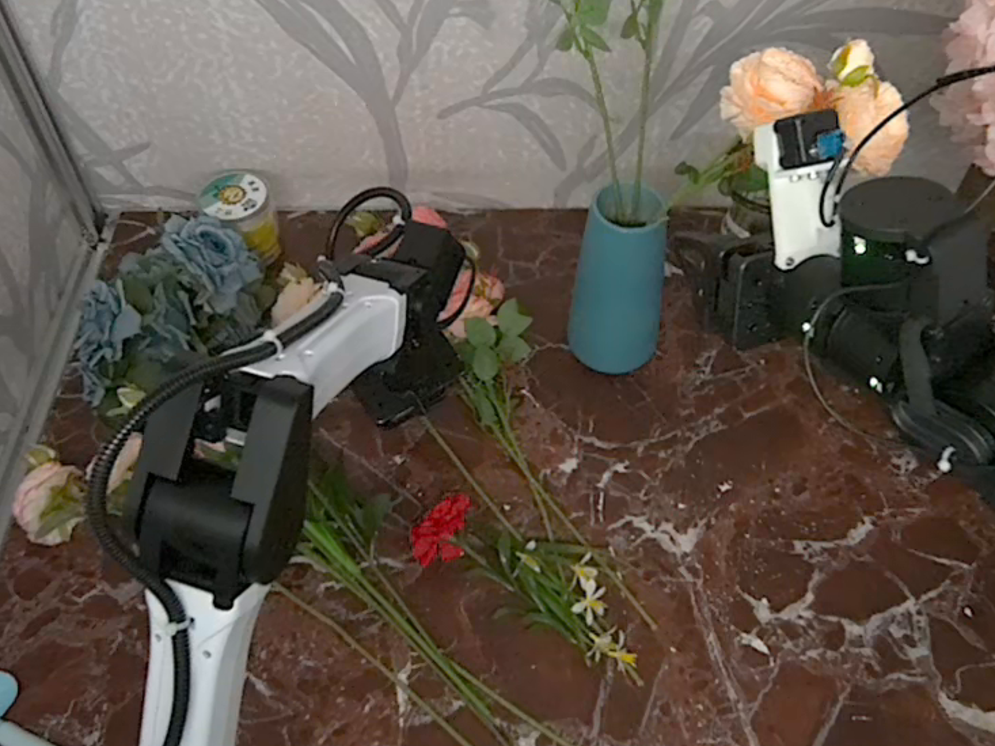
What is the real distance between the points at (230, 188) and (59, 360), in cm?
27.2
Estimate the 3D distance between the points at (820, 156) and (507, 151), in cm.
65.6
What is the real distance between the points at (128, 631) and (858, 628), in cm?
65.9
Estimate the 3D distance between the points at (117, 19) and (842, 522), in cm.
90.7
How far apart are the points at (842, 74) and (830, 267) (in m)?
0.151
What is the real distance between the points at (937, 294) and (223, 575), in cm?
42.8
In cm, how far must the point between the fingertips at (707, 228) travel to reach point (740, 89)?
11.8
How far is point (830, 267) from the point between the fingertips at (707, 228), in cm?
12.6
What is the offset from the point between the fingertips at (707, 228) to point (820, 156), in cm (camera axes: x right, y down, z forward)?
4.4, -3.3, -12.2
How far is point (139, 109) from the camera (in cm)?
114.6
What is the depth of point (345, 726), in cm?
85.1
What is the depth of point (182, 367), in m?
0.608
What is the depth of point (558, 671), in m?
0.879
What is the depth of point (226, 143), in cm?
119.1
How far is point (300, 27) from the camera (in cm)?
107.2
